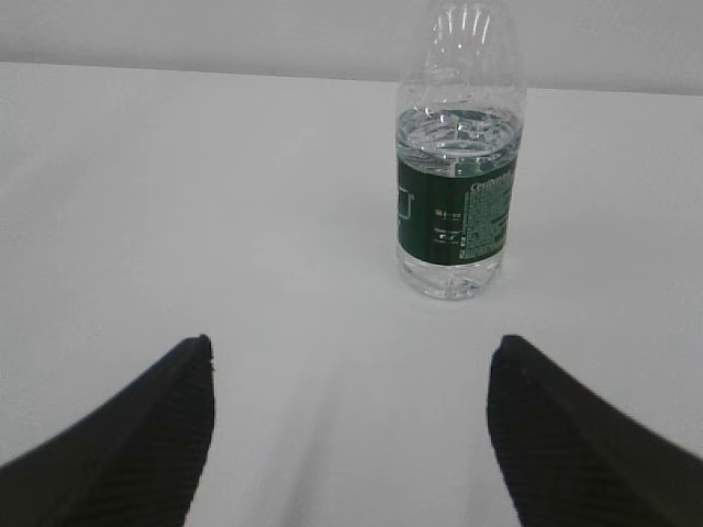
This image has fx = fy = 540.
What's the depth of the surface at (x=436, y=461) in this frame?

222 mm, roughly.

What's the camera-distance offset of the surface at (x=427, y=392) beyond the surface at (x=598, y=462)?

Around 177 mm deeper.

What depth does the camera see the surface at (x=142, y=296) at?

311 mm from the camera.

